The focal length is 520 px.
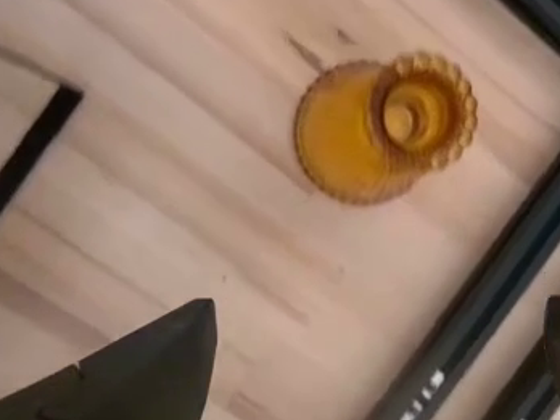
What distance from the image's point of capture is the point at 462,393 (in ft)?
0.87

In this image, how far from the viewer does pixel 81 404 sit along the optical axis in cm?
6.3

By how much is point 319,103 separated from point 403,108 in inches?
2.47

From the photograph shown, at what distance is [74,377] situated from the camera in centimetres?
7.0

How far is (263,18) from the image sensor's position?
25.1cm

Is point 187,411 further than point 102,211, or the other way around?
point 102,211

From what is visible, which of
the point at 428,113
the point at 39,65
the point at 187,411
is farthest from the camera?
the point at 39,65

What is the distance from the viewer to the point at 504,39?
259mm

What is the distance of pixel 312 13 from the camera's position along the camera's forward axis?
25.2 cm

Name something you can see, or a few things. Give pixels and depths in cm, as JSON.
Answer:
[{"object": "amber holder", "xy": [385, 127], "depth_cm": 17.3}]

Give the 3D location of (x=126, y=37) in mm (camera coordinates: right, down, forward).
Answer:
(-69, -78, 248)

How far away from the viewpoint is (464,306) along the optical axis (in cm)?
25.3

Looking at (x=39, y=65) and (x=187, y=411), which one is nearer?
(x=187, y=411)

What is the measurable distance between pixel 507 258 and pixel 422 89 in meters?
0.12

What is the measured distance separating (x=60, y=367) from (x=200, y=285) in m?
0.08

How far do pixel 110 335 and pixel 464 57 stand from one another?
0.22 meters

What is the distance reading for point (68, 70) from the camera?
0.25 meters

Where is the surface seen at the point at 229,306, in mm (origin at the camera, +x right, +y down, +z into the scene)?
(-24, 48, 259)
